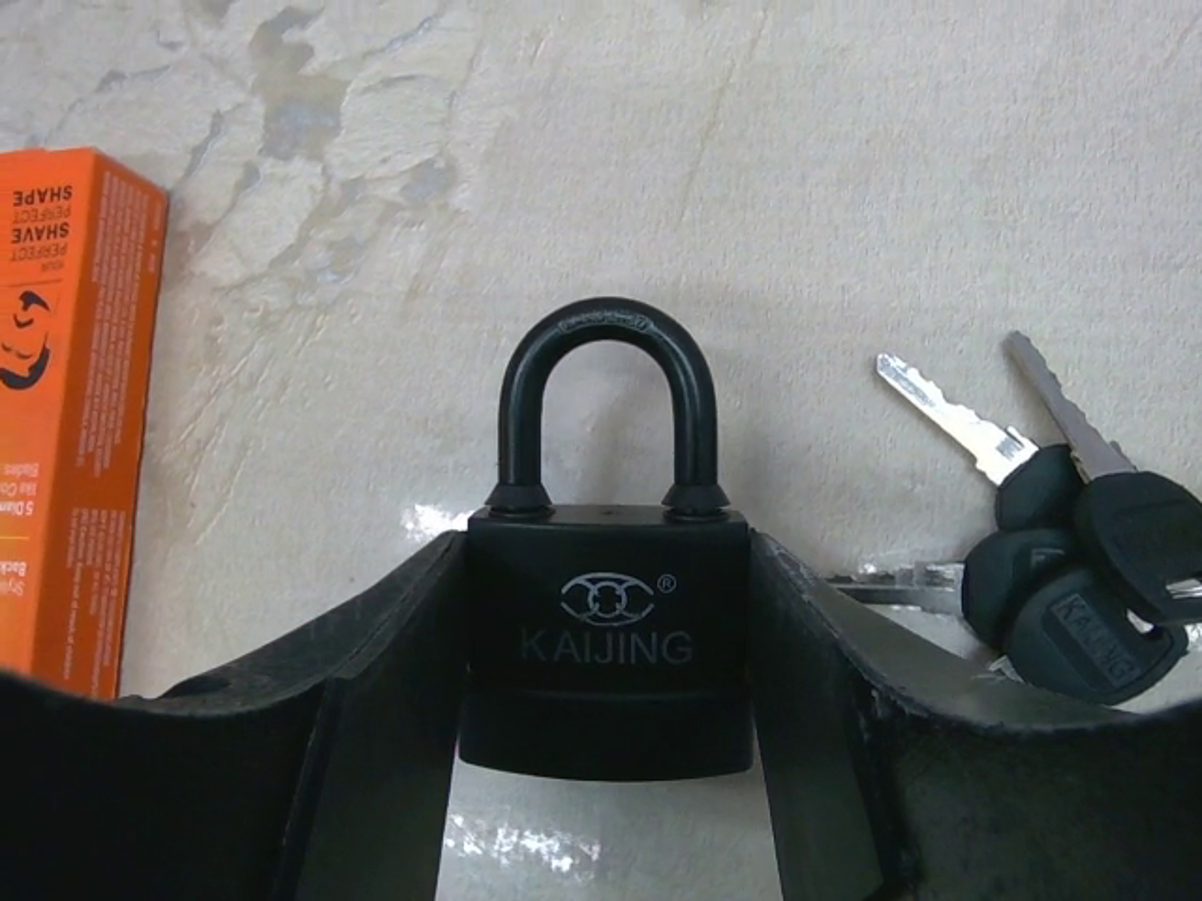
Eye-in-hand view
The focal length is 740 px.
Measure the width of the black padlock at (x=607, y=676) from the image.
5.1 centimeters
Tell me the distance from the camera to the key at (x=1037, y=479).
14.5 centimeters
How long does the black padlock at (x=607, y=676) measure from end to end?
8.6 centimeters
